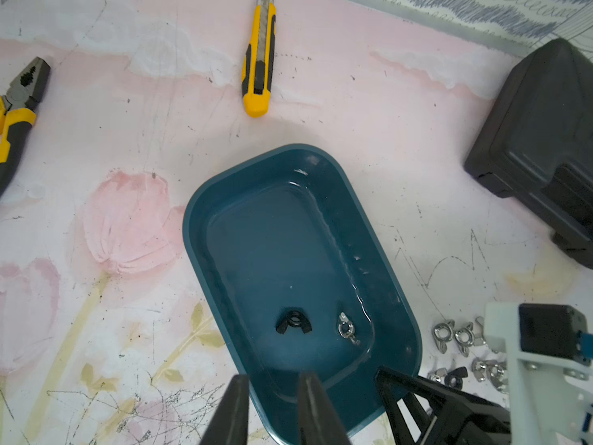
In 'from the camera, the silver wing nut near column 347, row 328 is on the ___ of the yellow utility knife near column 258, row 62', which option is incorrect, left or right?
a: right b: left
b
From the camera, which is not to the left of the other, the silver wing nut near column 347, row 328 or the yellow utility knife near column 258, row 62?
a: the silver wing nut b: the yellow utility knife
a
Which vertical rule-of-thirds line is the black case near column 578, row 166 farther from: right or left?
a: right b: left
b
